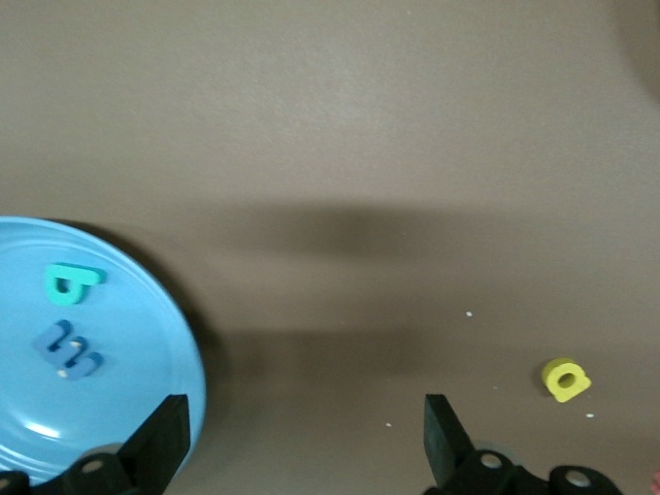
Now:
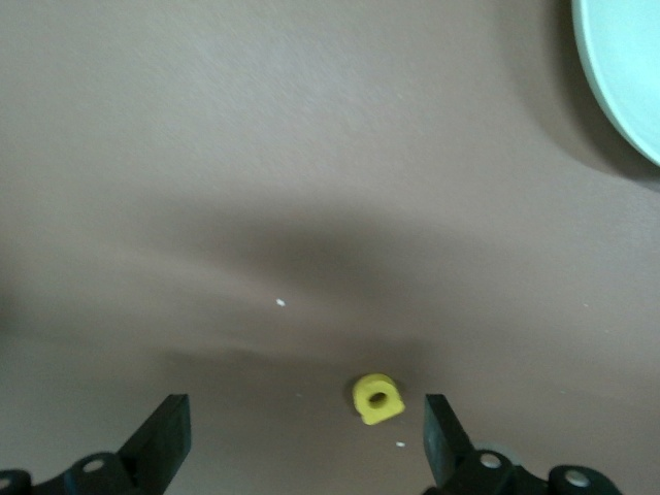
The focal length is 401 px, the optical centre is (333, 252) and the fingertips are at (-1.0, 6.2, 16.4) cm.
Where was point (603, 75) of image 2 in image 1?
out of view
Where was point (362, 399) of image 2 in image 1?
[553, 381]
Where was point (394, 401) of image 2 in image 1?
[581, 379]
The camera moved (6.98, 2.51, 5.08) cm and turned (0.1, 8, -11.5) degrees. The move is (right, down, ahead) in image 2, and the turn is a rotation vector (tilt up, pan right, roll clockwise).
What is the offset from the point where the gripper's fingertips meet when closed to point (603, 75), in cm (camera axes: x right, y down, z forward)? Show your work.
Match in image 1: out of view, so can't triangulate
Depth by eye ≈ 17.7 cm
Right of the camera ≈ 12.1 cm
Down from the camera ≈ -7.9 cm
From the fingertips = (right, down, depth) - fingertips = (12.1, -7.9, 17.7) - (-1.0, 6.2, 16.4) = (13.1, -14.1, 1.3) cm
Between the fingers? no
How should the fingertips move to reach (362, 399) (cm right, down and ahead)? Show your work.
Match in image 1: (553, 381)
Lens distortion: small
With the camera's turn undone = (553, 381) rotated by (-0.1, -8, 11.5) degrees = (458, 408)
Parallax in x = 458 - 362 = 96 px
Pixels from centre = 458 - 333 = 125 px
Depth = (focal length · move right - pixels from centre · move ahead) / parallax = (401 · 6.98 - 125 · 5.08) / 96 = (2798.98 - 635) / 96 = 2163.98 / 96 = 22.5 cm
Right of the camera = (x - centre x) · depth / focal length = (362 - 333) · 22.5 / 401 = 1.6 cm
Down from the camera = (y - centre y) · depth / focal length = (399 - 252) · 22.5 / 401 = 8.2 cm
From the fingertips = (right, down, depth) - fingertips = (1.6, 8.2, 22.5) - (-1.0, 6.2, 16.4) = (2.6, 2.0, 6.1) cm
Between the fingers? no
